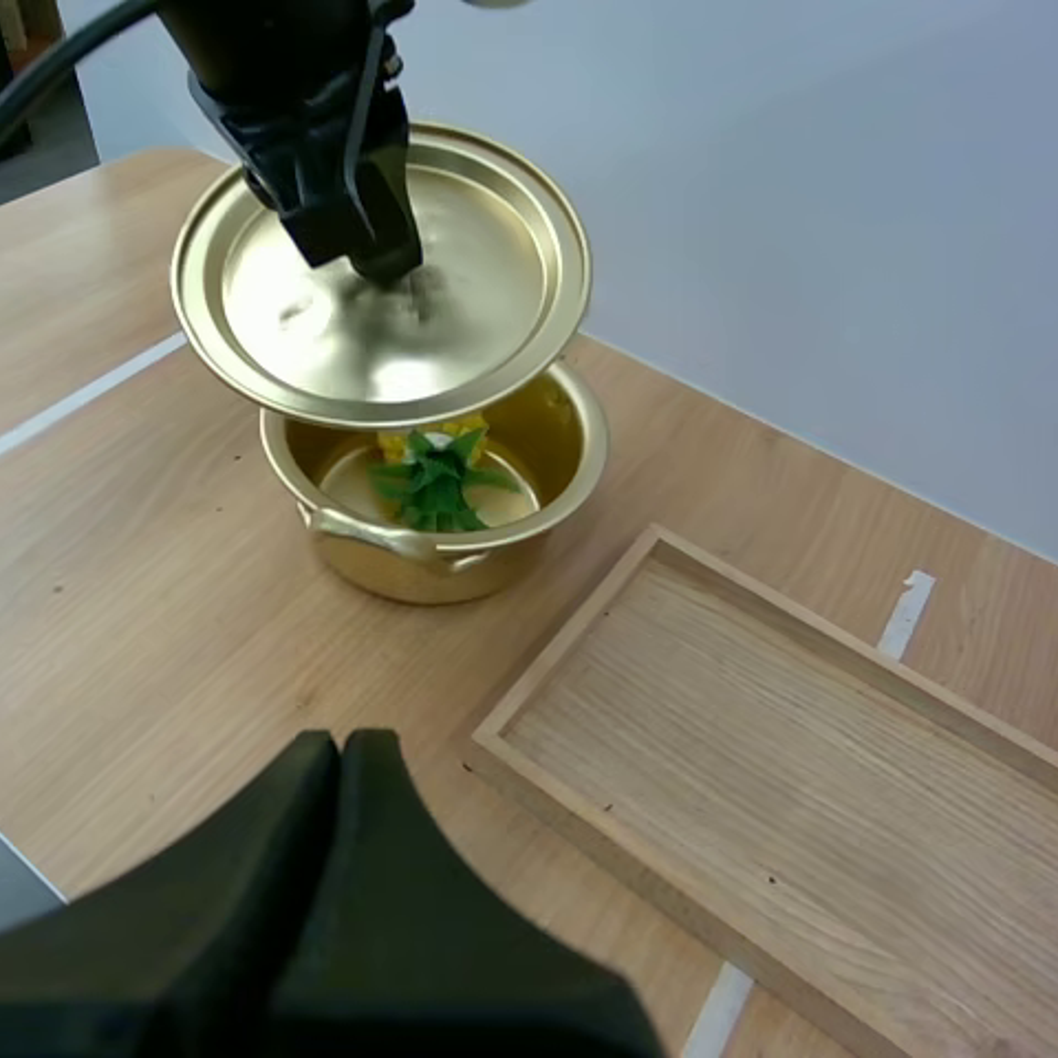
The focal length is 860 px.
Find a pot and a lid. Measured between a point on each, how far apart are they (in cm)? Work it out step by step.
Pot: pixel (547, 428), depth ≈ 45.5 cm
Lid: pixel (316, 342), depth ≈ 34.2 cm
Gap across the image ≈ 10.8 cm
Depth gap = 45.5 - 34.2 = 11.3 cm
Straight-line distance = sqrt(gap across the image^2 + depth gap^2) = sqrt(10.8^2 + 11.3^2) = 15.6 cm
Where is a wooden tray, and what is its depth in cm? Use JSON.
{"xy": [924, 876], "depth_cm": 34.2}
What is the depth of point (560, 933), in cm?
32.5
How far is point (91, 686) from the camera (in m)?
0.380
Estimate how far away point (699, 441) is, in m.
0.520
